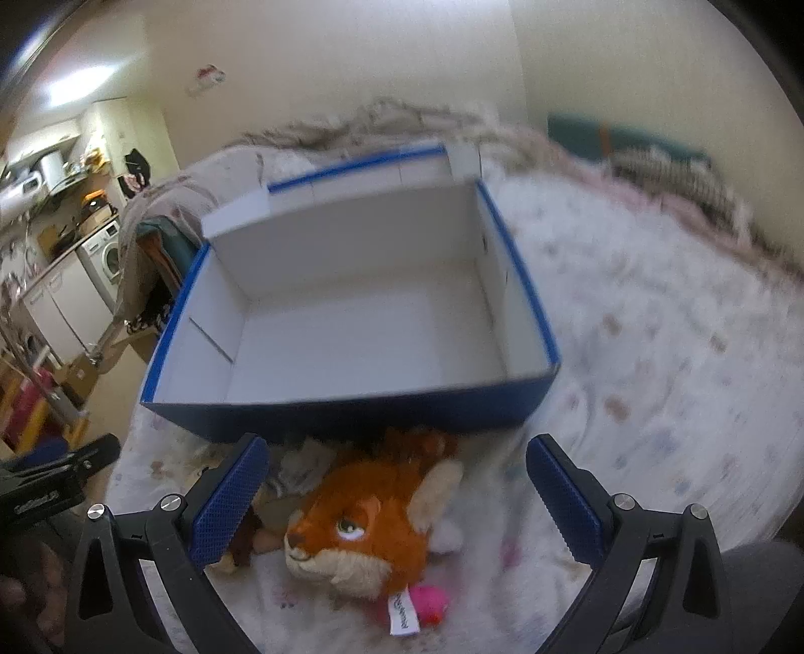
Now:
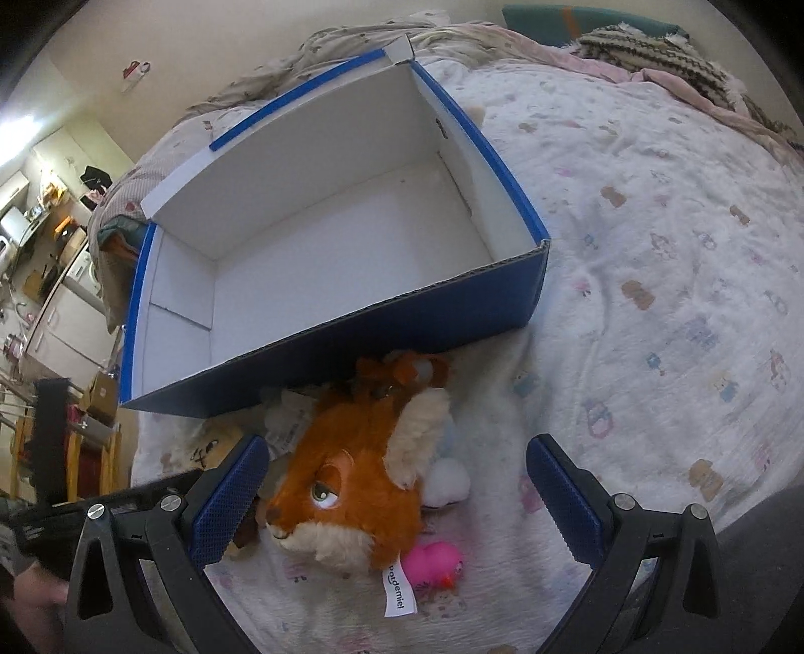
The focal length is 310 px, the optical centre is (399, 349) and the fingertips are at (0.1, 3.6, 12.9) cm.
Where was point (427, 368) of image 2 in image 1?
[442, 444]
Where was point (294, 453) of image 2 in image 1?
[306, 494]
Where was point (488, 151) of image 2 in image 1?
[527, 277]
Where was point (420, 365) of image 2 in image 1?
[441, 441]
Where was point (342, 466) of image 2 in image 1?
[370, 508]
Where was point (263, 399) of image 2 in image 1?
[285, 442]
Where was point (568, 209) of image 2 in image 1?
[572, 332]
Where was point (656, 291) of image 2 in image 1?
[633, 406]
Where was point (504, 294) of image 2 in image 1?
[514, 401]
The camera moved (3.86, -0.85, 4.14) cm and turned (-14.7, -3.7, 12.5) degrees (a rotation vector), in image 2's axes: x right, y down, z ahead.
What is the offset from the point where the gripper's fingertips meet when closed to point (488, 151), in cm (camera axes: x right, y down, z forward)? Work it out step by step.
In image 1: (527, 277)
Lens distortion: too large to triangulate
Depth ~ 13.4 cm
Right of the camera ~ 4.7 cm
Down from the camera ~ -10.4 cm
Offset = (right, down, depth) - fingertips = (4.7, -10.4, 13.4) - (0.1, 3.6, 12.9) = (4.6, -14.0, 0.5) cm
Would the fingertips close on that exact spot? no
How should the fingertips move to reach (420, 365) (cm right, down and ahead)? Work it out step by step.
In image 1: (441, 441)
Lens distortion: small
With the camera's turn undone = (441, 441) rotated by (14.7, 3.7, -12.5) degrees = (470, 347)
Parallax in x = 470 - 420 = 50 px
Pixels from centre = 470 - 399 = 71 px
Depth = (focal length * move right - pixels from centre * move ahead) / parallax = (310 * 3.86 - 71 * 4.14) / 50 = (1196.6 - 293.94) / 50 = 902.66 / 50 = 18.1 cm
Right of the camera = (x - centre x) * depth / focal length = (420 - 399) * 18.1 / 310 = 1.2 cm
Down from the camera = (y - centre y) * depth / focal length = (365 - 349) * 18.1 / 310 = 0.9 cm
Offset = (right, down, depth) - fingertips = (1.2, 0.9, 18.1) - (0.1, 3.6, 12.9) = (1.1, -2.7, 5.2) cm
Would the fingertips close on that exact spot? no
